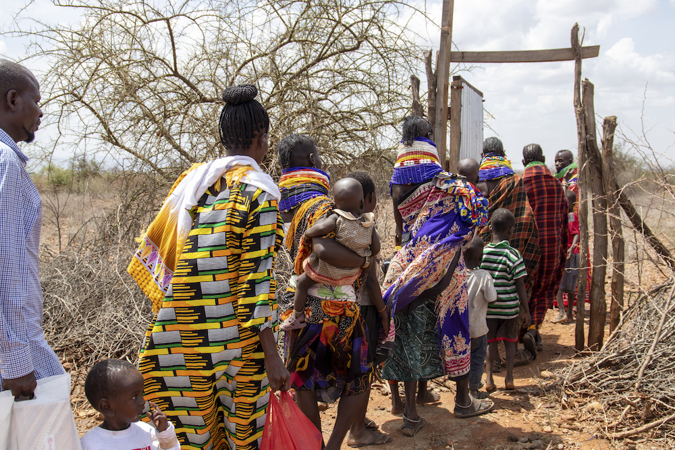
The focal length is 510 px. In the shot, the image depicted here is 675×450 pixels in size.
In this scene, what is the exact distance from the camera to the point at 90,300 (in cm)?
490

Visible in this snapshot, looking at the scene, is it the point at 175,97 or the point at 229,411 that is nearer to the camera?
the point at 229,411

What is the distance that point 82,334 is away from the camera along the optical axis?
4.61 metres

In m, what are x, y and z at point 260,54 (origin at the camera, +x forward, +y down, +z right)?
(6.30, -2.09, -0.95)

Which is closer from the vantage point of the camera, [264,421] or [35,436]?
[35,436]

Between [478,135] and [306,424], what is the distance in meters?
4.36

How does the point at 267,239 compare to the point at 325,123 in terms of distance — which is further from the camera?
the point at 325,123

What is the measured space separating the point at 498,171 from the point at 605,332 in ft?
6.55

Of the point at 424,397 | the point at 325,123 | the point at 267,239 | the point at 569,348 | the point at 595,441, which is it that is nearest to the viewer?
the point at 267,239

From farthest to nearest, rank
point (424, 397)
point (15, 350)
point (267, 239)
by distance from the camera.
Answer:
point (424, 397) → point (267, 239) → point (15, 350)

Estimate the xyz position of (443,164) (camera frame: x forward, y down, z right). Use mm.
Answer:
(5016, -592, 1036)

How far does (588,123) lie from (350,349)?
9.98 ft

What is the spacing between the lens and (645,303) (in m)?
4.04

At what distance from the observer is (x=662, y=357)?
355 cm

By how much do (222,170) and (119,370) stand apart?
850mm

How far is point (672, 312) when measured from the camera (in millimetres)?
3676

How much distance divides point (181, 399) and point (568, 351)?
14.1 ft

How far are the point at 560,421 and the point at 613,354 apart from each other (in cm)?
67

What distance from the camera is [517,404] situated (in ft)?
12.9

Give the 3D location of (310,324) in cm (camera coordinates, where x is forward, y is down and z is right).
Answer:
(283, 55, -15)

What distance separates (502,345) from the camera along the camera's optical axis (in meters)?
5.45

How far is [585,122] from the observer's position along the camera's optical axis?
4.45 meters

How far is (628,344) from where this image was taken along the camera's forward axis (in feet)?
12.5
